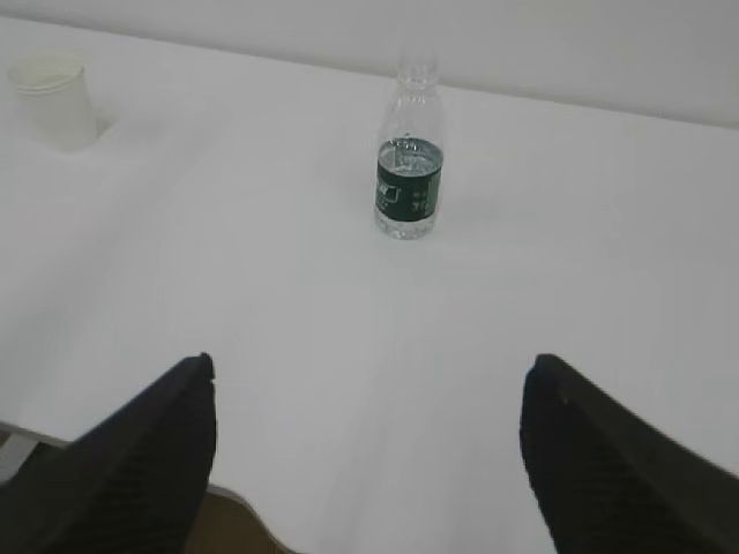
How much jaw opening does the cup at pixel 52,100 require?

2.6 in

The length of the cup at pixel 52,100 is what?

4.6 in

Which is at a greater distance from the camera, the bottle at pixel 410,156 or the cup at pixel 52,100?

the cup

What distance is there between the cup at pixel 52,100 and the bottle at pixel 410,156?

15.1 in

